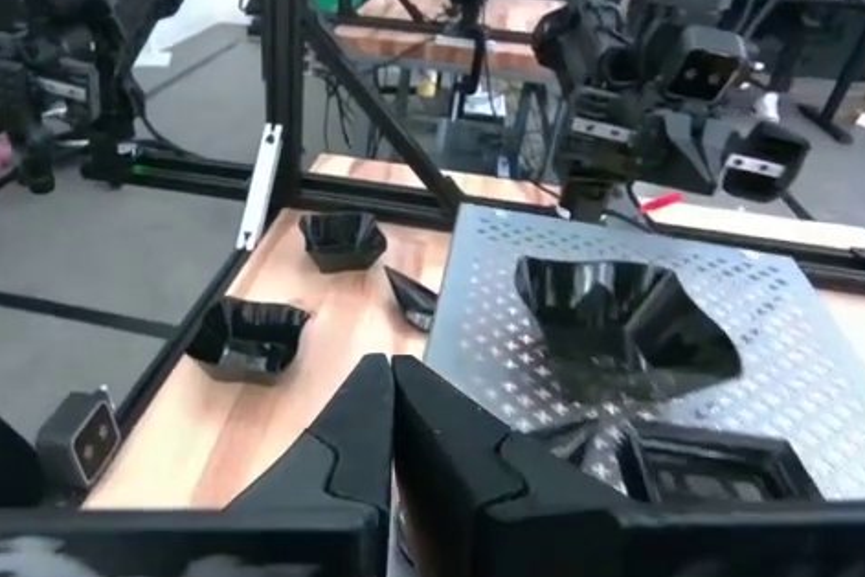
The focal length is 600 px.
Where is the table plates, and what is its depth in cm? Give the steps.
Position in the image: (254, 335)
Edges: (202, 319), (295, 352)
Size in the image = √((295 - 202)² + (352 - 319)²) = 99 px
Real size ≈ 8.8 cm
Depth = focal length · real size / size in the image = 600 · 8.8 / 99 = 53.3 cm
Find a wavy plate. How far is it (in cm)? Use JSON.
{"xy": [627, 316], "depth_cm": 31.6}
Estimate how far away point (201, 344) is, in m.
0.50
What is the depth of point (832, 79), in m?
4.04
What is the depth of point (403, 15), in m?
1.82
